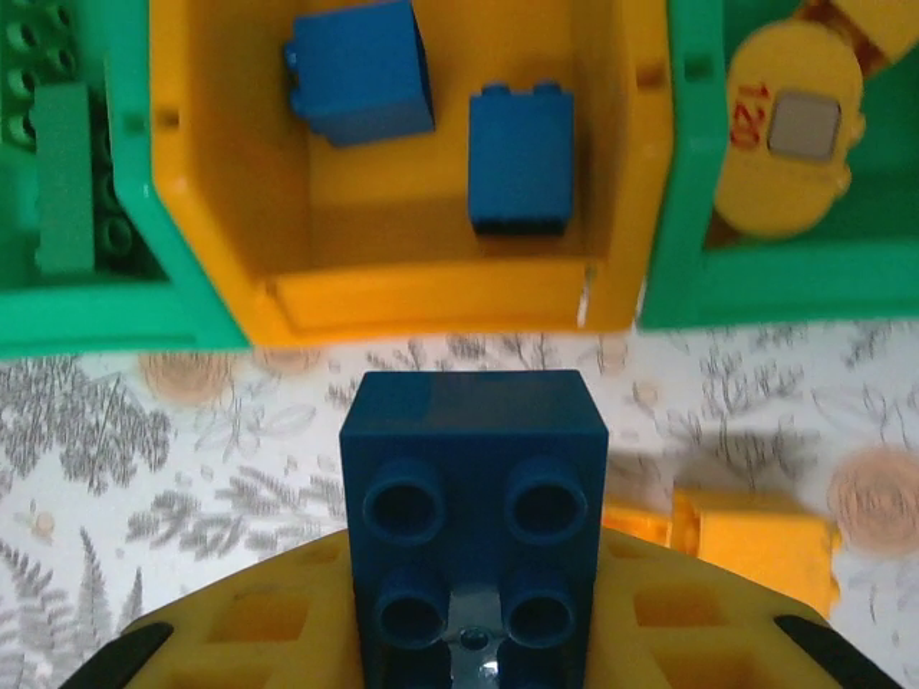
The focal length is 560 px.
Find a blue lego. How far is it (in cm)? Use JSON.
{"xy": [474, 470], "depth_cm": 6.5}
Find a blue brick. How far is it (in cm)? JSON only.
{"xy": [521, 132], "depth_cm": 16.8}
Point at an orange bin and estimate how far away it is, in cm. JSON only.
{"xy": [323, 243], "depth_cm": 20.5}
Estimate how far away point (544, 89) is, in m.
0.170
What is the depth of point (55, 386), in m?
0.222
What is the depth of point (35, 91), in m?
0.185
